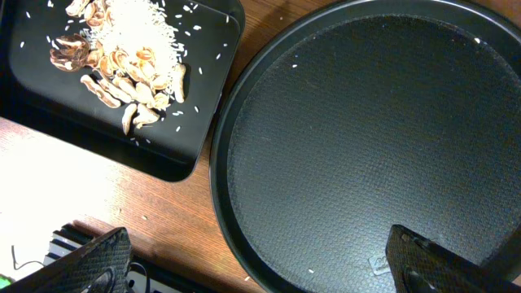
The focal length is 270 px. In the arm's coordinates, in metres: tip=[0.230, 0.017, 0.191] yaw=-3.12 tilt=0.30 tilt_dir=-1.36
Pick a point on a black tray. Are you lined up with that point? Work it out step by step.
Black tray: pixel (47, 102)
Spot straight below the gripper: (271, 148)
Error right in the image ≈ -0.257 m
Error up in the image ≈ 0.051 m
Image right, in the arm's axes = (cos(yaw), sin(yaw)) = (cos(-3.12), sin(-3.12)) = (-1.000, -0.022)
Image up, in the arm's axes = (-sin(yaw), cos(yaw)) = (0.022, -1.000)
Move = error right · image right + error up · image up = -0.257 · (-1.000, -0.022) + 0.051 · (0.022, -1.000) = (0.258, -0.045) m
Goal = tip + move = (0.230, 0.017) + (0.258, -0.045) = (0.488, -0.028) m
Distance to move = √(0.258² + (-0.045)²) = 0.262 m
Lined up (within 0.02 m)? 0.262 ≥ 0.02, so no
